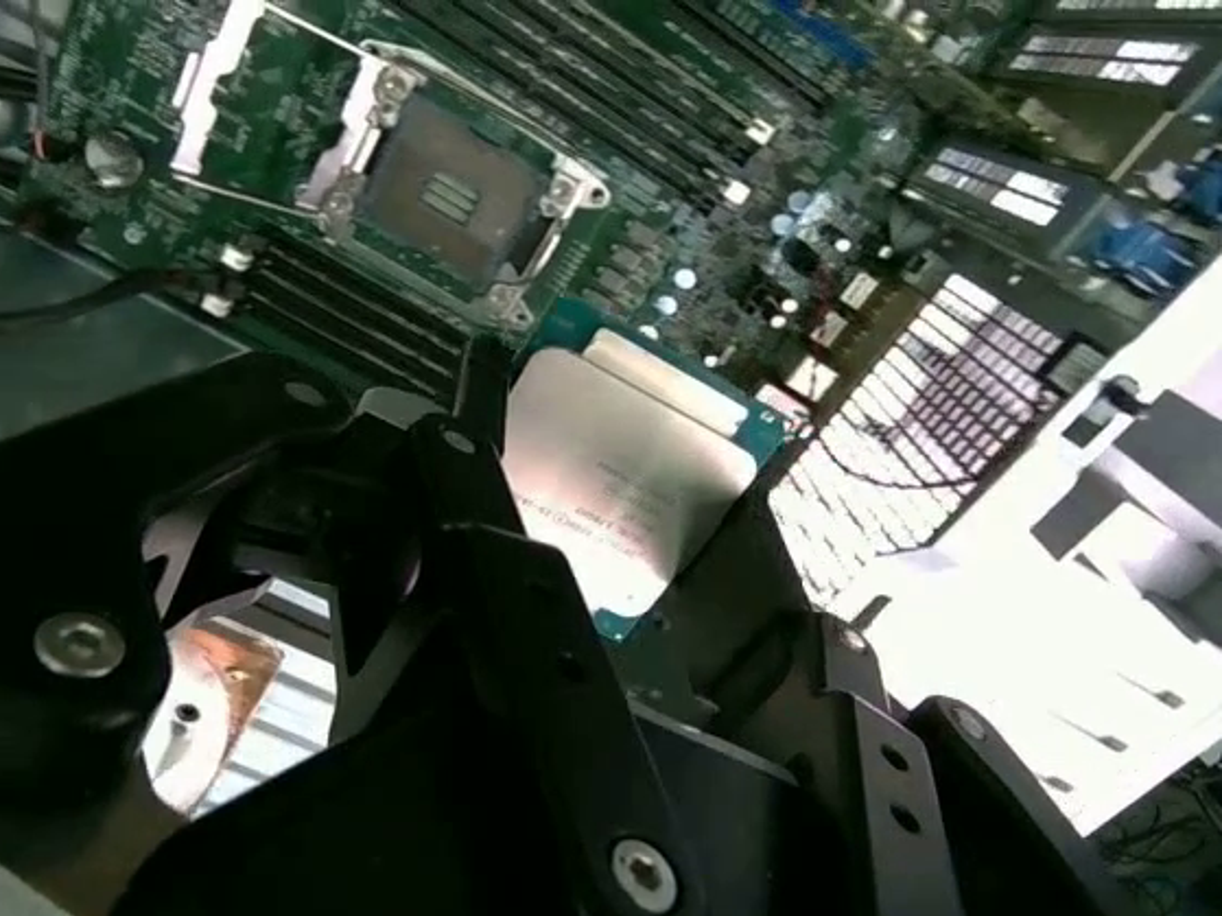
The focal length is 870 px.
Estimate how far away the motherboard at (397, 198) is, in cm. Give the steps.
Physical size ≈ 32.6 cm
Opposite edges: (20, 198), (895, 198)
Apparent size = 895 − 20 = 875 px
Distance from the camera = focal length × physical size / apparent size = 870 × 32.6 / 875 = 32.4 cm
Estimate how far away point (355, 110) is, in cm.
29.6
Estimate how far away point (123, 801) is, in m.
0.067
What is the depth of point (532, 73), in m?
0.300
